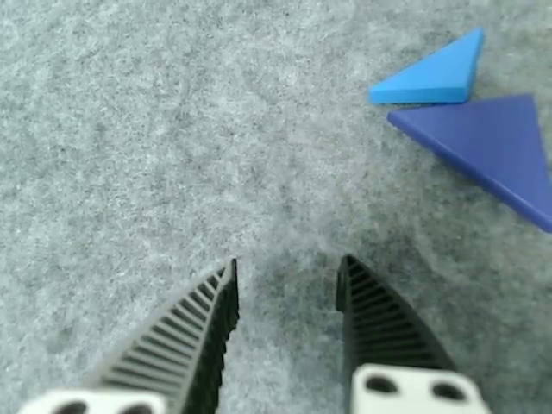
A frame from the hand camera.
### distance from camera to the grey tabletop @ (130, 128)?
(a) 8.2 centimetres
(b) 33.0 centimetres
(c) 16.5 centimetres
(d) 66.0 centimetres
c

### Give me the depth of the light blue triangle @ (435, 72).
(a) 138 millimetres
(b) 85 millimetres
a

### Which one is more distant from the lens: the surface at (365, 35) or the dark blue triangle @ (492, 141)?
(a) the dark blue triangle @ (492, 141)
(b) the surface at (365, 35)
b

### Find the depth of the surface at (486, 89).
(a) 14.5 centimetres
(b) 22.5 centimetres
a

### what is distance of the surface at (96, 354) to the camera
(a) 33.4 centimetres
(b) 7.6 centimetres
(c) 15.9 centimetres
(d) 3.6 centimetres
c

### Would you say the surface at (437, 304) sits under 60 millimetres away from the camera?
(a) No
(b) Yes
a

